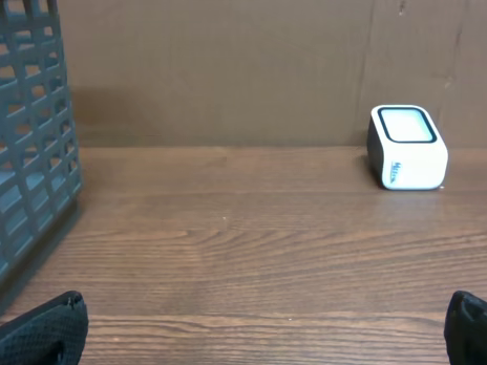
The gripper must shift which way to line up with the white barcode scanner, left or right? Reply in plain English. Answer: From what I can see, right.
fingertips to the white barcode scanner, forward component along the gripper's axis only? Reply in plain English. Answer: 0.364 metres or so.
left or right of the jaws: the basket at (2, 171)
Reply in plain English. Answer: The basket? left.
How far does the hand need to go straight ahead to be even with the basket? Reply in plain English. Answer: 0.184 metres more.
